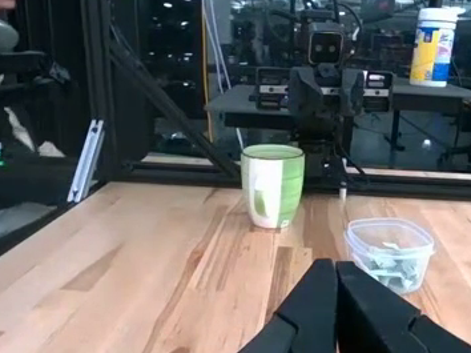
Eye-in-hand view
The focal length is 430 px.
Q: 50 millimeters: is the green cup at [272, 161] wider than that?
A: yes
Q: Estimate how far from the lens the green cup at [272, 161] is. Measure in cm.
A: 55.4 centimeters.
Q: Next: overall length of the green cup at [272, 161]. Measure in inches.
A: It comes to about 4.7 inches.
